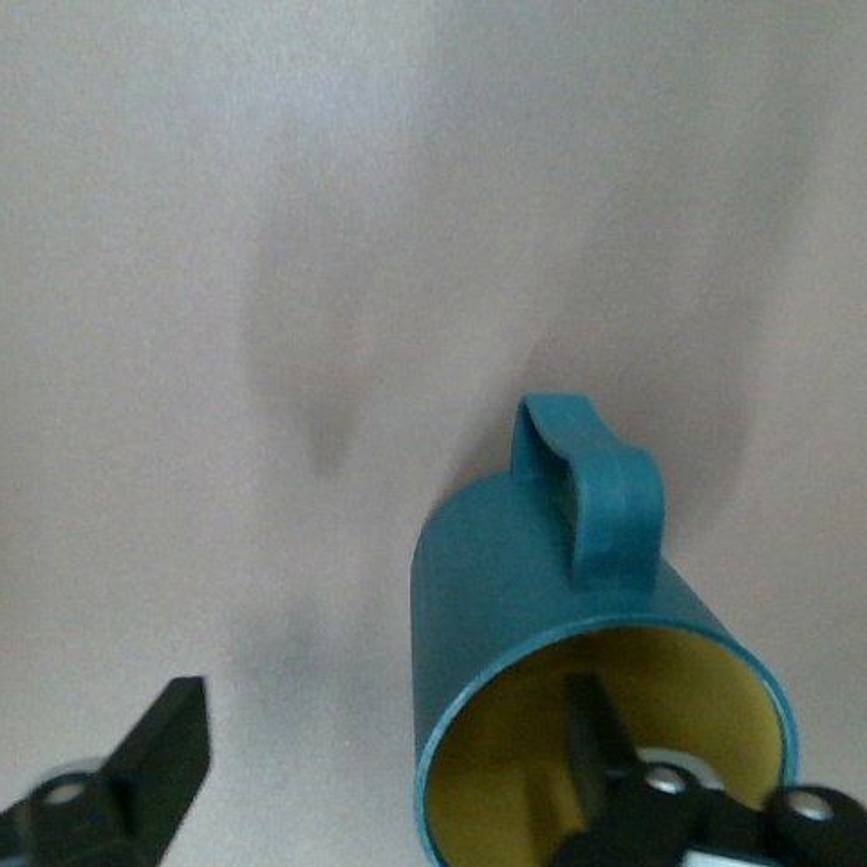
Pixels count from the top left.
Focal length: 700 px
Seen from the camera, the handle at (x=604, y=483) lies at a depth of 0.141m.
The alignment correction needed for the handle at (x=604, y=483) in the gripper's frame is 0.045m to the right and 0.053m up.
